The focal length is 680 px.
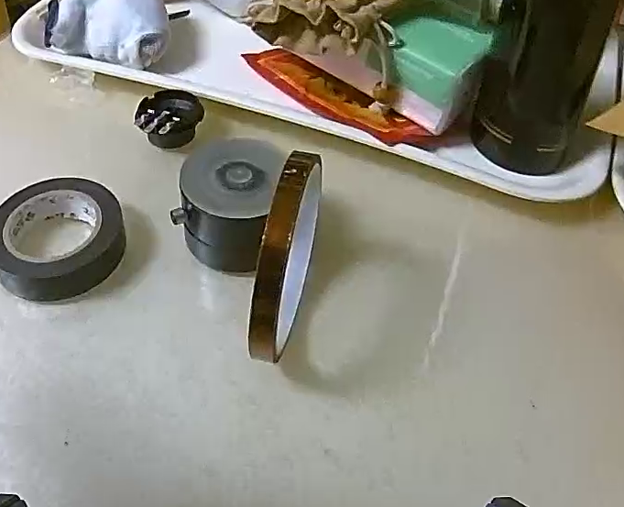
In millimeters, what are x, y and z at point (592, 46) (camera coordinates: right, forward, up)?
(152, 341, 115)

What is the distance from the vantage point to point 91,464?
0.870 feet

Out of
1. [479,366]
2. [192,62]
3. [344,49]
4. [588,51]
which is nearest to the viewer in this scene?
[479,366]

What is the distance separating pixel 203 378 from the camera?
0.298 metres

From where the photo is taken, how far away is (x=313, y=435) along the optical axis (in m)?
0.283

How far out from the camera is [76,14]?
16.85 inches

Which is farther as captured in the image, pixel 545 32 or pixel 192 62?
pixel 192 62

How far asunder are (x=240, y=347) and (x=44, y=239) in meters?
0.126

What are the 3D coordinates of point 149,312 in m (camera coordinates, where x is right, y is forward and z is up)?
(-0.077, 0.321, -0.027)

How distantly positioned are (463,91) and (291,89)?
11.0 centimetres

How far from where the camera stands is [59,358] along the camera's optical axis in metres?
0.299

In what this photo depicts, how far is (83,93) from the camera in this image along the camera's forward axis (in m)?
0.439

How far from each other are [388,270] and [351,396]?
7.7 cm

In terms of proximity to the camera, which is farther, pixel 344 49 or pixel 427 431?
pixel 344 49

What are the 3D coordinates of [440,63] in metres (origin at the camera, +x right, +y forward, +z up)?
(0.073, 0.375, 0.108)

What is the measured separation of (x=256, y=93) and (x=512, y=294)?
0.676 ft

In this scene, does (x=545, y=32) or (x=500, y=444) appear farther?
(x=545, y=32)

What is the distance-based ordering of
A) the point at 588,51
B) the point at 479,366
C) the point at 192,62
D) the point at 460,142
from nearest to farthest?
the point at 479,366 < the point at 588,51 < the point at 460,142 < the point at 192,62

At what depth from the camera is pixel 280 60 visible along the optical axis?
0.456m

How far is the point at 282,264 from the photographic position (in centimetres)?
24.8

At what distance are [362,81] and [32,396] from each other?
0.261 meters

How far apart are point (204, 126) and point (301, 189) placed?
18.1cm

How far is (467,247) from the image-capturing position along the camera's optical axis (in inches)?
14.29
